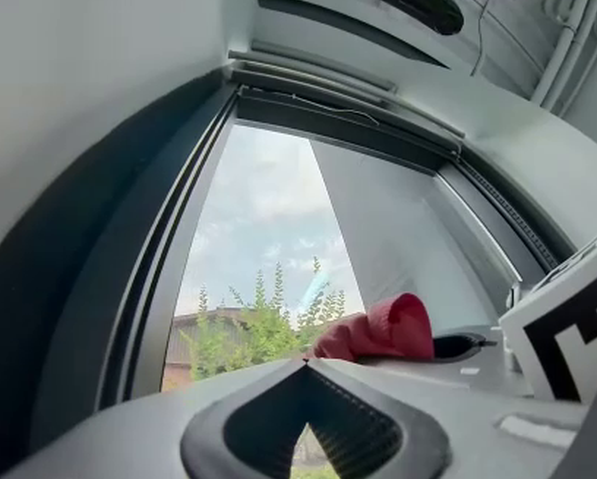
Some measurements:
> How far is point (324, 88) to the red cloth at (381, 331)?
Around 54.1cm
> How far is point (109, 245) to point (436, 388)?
Around 16.2cm
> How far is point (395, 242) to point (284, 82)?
Around 77.3cm
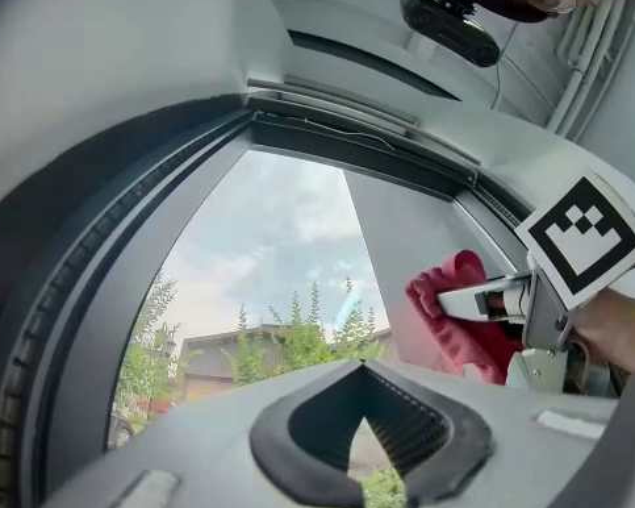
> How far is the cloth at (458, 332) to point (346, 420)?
Around 15.4cm
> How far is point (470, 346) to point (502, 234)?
Around 42.4cm
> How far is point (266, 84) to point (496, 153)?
Around 71.6cm
